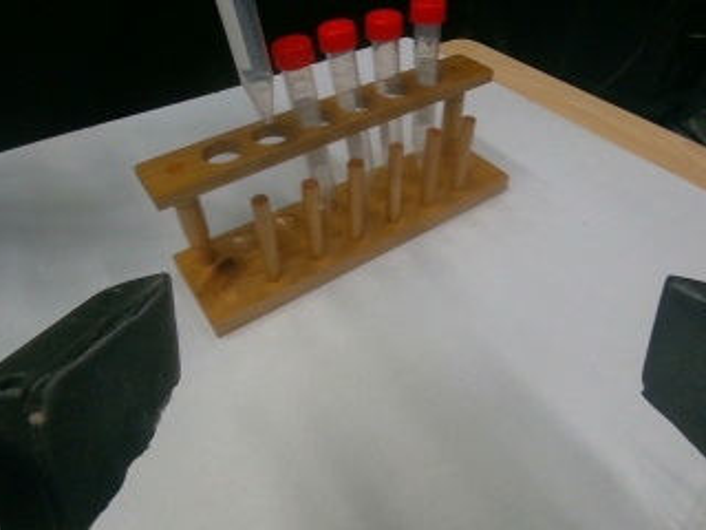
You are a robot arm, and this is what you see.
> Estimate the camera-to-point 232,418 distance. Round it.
Measured from the camera, point 232,418 is 0.25 meters away.
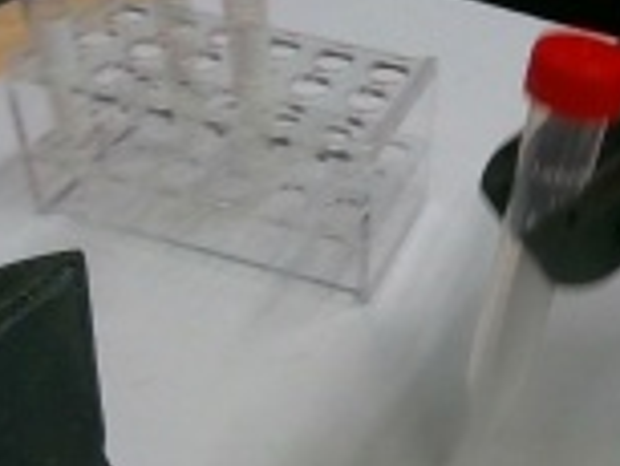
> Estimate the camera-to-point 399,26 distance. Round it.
Measured from the camera, point 399,26 is 0.55 meters away.
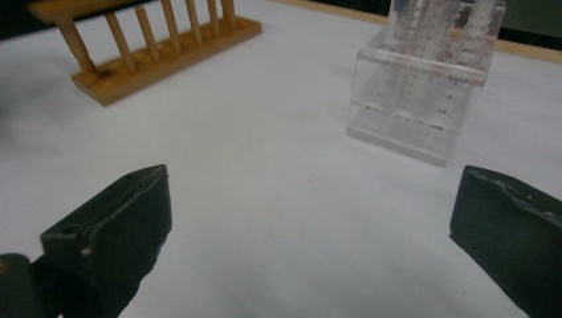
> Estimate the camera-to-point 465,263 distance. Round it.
Measured from the camera, point 465,263 is 0.16 meters away.
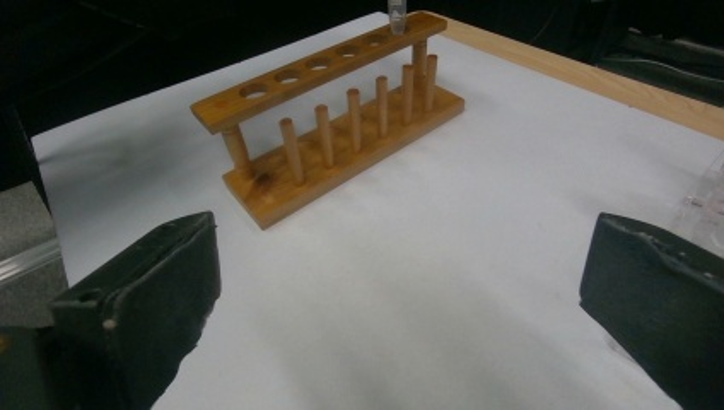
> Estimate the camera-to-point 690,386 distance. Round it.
Measured from the camera, point 690,386 is 0.06 meters away.
